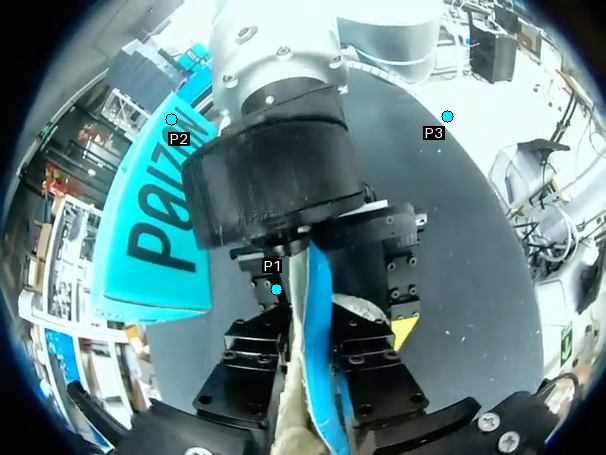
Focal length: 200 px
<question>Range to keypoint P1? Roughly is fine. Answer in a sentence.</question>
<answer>Keypoint P1 lies at roughly 15cm from the camera.</answer>
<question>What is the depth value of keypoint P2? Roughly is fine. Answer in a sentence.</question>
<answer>From the look of it, keypoint P2 is 26cm from the camera.</answer>
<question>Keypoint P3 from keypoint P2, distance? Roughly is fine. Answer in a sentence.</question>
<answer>The distance of keypoint P3 from keypoint P2 is about 44cm.</answer>
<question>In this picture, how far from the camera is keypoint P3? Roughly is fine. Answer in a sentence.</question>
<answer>The depth at keypoint P3 is 19cm.</answer>
